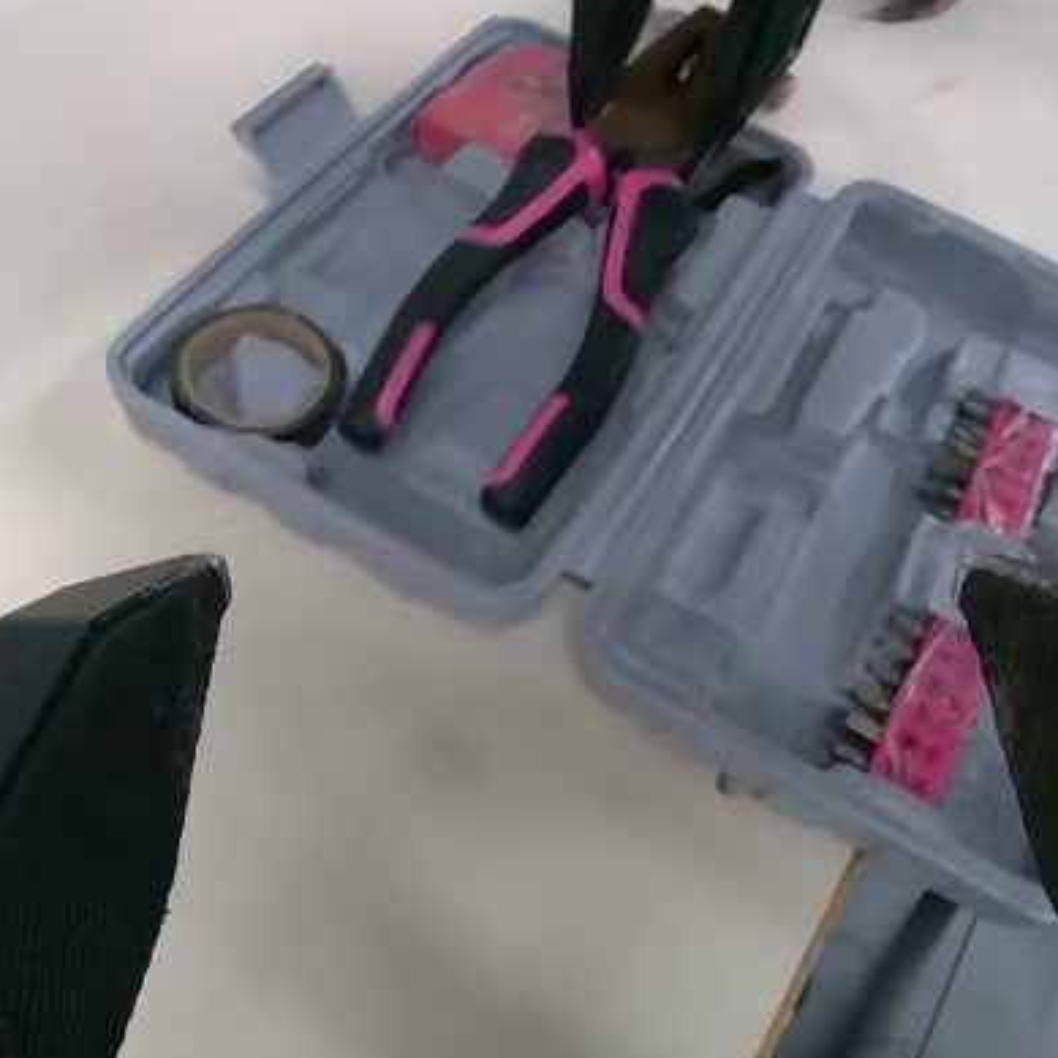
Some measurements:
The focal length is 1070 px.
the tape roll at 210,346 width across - 0.041 m
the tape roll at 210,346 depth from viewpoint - 0.269 m
